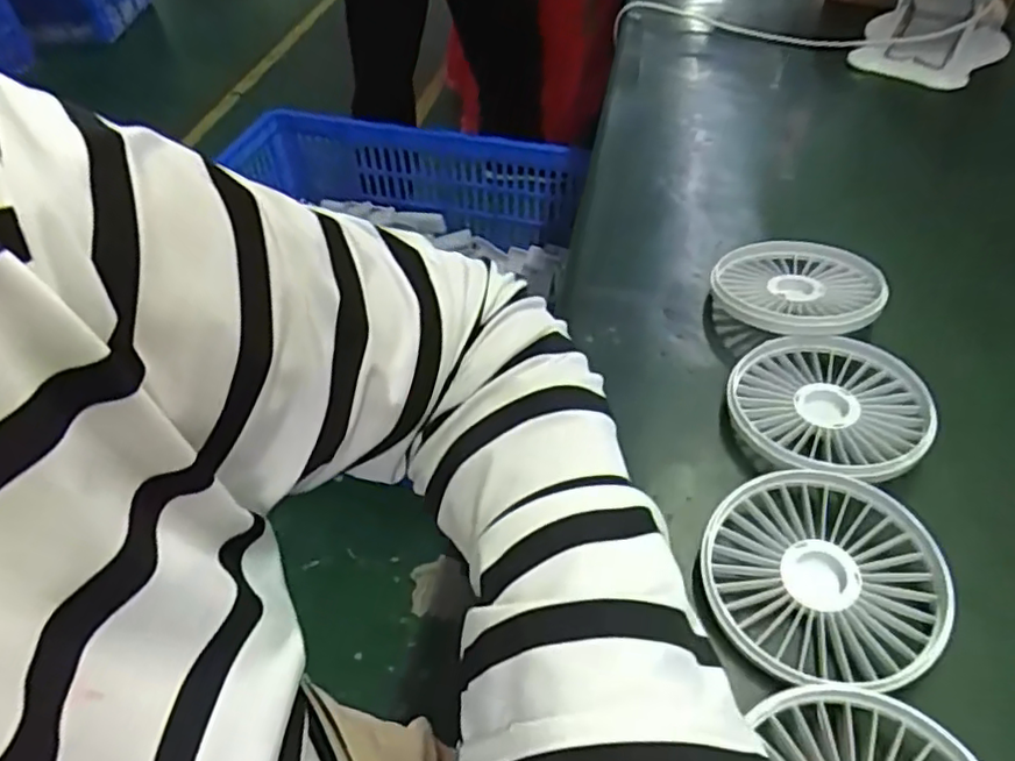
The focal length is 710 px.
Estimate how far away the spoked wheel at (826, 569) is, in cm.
27.7
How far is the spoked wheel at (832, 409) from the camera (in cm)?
34.0
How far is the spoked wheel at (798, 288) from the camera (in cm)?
39.7
